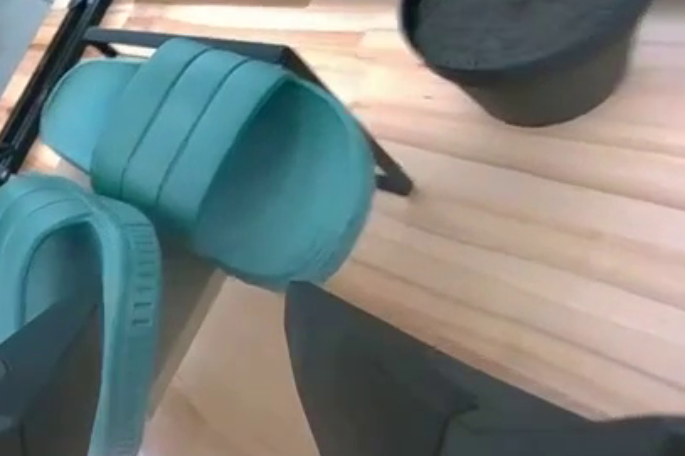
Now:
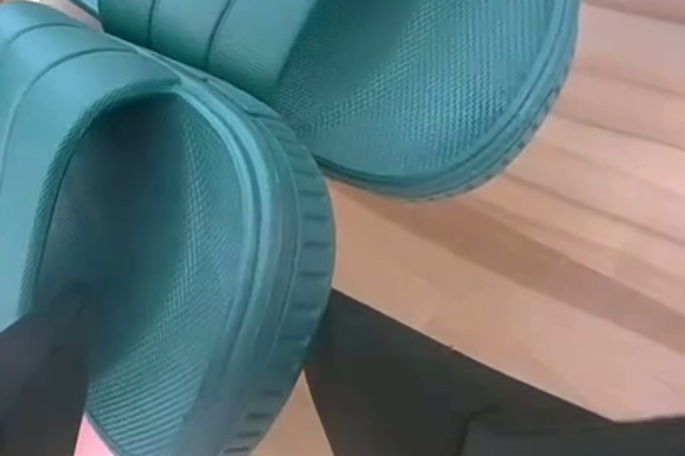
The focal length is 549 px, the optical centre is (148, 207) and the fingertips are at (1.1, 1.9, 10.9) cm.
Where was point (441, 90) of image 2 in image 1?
[298, 216]
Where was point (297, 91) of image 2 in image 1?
[215, 225]
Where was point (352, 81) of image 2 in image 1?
[248, 218]
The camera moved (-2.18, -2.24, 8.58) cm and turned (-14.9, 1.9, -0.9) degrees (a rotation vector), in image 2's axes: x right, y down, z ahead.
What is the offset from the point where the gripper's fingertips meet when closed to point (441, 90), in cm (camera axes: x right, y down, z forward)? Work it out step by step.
Same point in image 1: (298, 216)
Lens distortion: small
Without the rotation = (298, 216) rotated by (14.9, -1.9, 0.9) degrees = (284, 73)
Parallax in x = 284 - 441 = -157 px
Pixels from centre = 284 - 148 = 136 px
Depth = (focal length · move right - pixels from centre · move ahead) / parallax = (549 · (-2.18) - 136 · 8.58) / (-157) = (-1196.82 - 1166.88) / (-157) = -2363.7 / (-157) = 15.1 cm
Right of the camera ≈ 8.2 cm
Down from the camera ≈ -3.3 cm
Offset = (right, down, depth) - fingertips = (8.2, -3.3, 15.1) - (1.1, 1.9, 10.9) = (7.1, -5.2, 4.2) cm
Between the fingers? no
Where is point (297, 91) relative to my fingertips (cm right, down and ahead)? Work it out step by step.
Same point in image 1: (215, 225)
Lens distortion: small
Without the rotation = (215, 225) rotated by (14.9, -1.9, 0.9) degrees = (199, 81)
Parallax in x = 199 - 297 = -98 px
Pixels from centre = 199 - 148 = 51 px
Depth = (focal length · move right - pixels from centre · move ahead) / parallax = (549 · (-2.18) - 51 · 8.58) / (-98) = (-1196.82 - 437.58) / (-98) = -1634.4 / (-98) = 16.7 cm
Right of the camera = (x - centre x) · depth / focal length = (297 - 148) · 16.7 / 549 = 4.5 cm
Down from the camera = (y - centre y) · depth / focal length = (91 - 207) · 16.7 / 549 = -3.5 cm
Offset = (right, down, depth) - fingertips = (4.5, -3.5, 16.7) - (1.1, 1.9, 10.9) = (3.4, -5.4, 5.8) cm
Between the fingers? no
